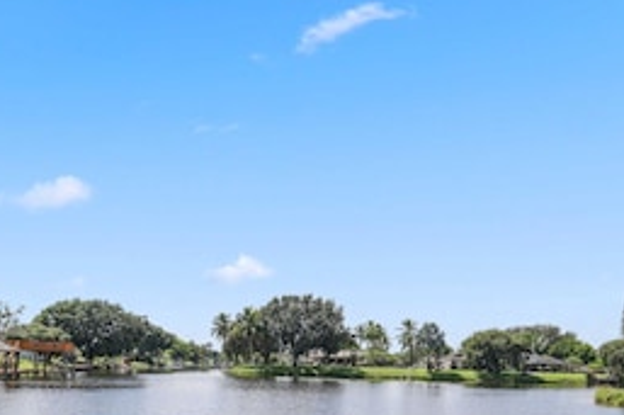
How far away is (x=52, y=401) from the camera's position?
5754 cm

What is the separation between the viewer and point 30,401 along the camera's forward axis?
5645 cm

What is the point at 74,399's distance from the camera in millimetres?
61661

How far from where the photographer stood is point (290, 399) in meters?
75.4
